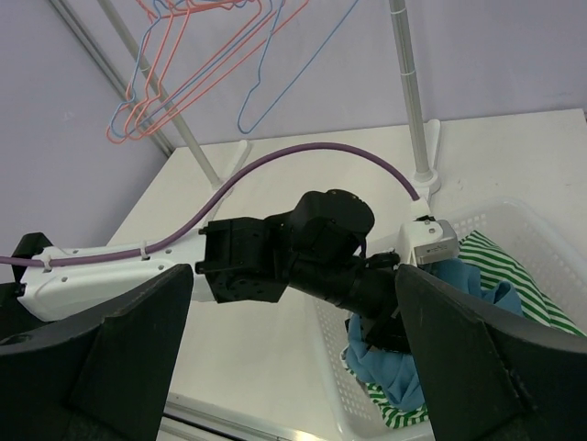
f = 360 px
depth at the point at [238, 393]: 58.4 cm
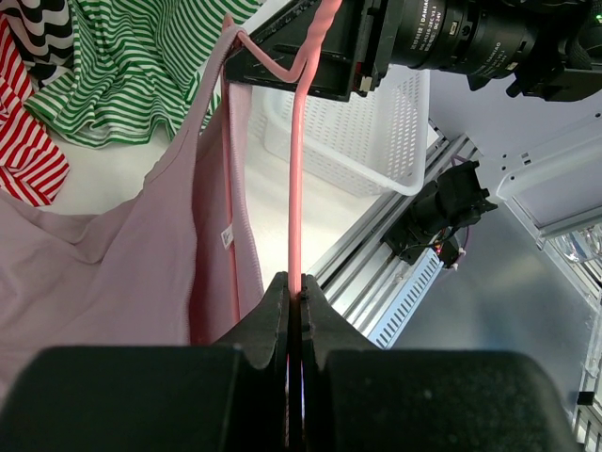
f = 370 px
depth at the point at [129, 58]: 45.7 cm
